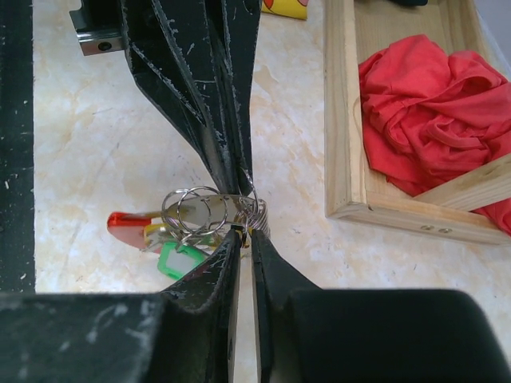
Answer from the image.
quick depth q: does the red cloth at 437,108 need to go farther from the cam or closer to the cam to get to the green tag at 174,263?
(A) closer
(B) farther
(A) closer
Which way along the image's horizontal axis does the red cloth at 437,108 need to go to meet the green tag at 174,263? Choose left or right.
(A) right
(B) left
(B) left
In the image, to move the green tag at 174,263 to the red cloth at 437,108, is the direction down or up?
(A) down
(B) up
(B) up
